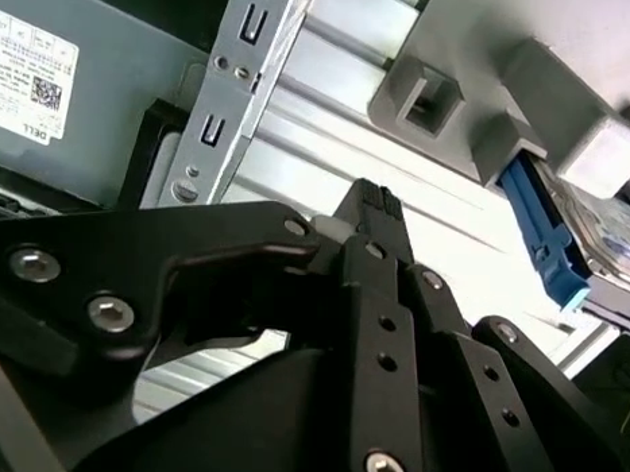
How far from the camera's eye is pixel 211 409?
0.072m

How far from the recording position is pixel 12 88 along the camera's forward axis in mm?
195

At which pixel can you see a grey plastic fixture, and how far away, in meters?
(555, 93), 0.247 meters

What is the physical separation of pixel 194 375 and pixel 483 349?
1.396 feet

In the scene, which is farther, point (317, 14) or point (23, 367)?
point (317, 14)

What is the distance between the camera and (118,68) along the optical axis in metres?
0.188

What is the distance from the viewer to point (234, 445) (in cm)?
6.8

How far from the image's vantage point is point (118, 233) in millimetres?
88

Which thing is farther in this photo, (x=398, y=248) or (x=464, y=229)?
(x=464, y=229)

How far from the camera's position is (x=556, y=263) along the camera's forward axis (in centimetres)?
22.6

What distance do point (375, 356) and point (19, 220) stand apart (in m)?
0.058

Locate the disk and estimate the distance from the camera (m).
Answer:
[618,248], 0.249 m

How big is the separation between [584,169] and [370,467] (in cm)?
17.9

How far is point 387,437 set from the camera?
0.226ft

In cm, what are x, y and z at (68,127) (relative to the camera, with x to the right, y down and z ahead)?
(-9.1, -4.0, 20.1)

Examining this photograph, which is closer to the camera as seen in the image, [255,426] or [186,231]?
[255,426]

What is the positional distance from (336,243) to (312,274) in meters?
0.015

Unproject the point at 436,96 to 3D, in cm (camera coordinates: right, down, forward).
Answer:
(7.3, -8.4, 32.1)

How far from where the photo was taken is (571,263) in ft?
0.730
